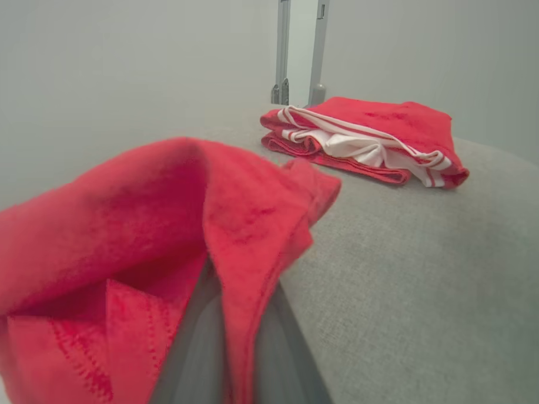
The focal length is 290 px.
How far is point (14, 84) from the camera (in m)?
0.439
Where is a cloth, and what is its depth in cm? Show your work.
Pixel: (384, 141)
Opposite edges: (271, 130), (453, 147)
Span in pixels = √((453 − 271)² + (147 − 130)²) = 183 px
True span ≈ 17.5 cm
Distance = focal length × true span ÷ span in pixels = 290 × 17.5 ÷ 183 = 27.7 cm
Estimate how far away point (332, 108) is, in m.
0.358
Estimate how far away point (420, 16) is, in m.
0.651
